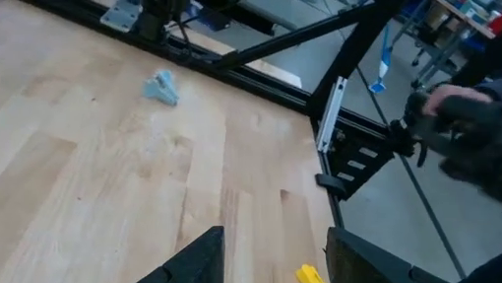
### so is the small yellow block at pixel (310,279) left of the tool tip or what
No.

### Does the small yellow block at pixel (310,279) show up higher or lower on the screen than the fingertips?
Lower.

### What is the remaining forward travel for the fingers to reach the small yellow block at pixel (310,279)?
21.8 centimetres.

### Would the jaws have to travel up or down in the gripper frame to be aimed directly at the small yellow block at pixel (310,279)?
Down.

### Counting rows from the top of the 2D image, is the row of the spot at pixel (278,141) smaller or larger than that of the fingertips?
Smaller.

